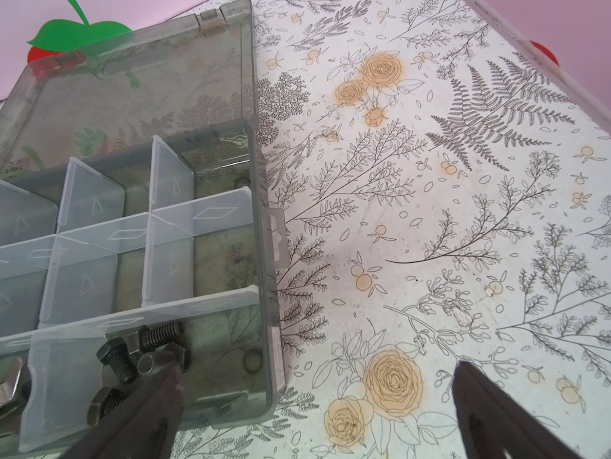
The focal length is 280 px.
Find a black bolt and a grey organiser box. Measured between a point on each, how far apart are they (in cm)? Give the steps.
Black bolt: at (113, 354), depth ≈ 20.4 cm
Grey organiser box: at (96, 242), depth ≈ 22.0 cm
Offset across the image ≈ 8.0 cm
Depth offset = 22.0 - 20.4 = 1.6 cm
Total distance = √(offset across the image² + depth offset²) = √(8.0² + 1.6²) = 8.2 cm
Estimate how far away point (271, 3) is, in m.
0.347
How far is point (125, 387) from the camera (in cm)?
21.1
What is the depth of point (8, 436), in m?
0.217
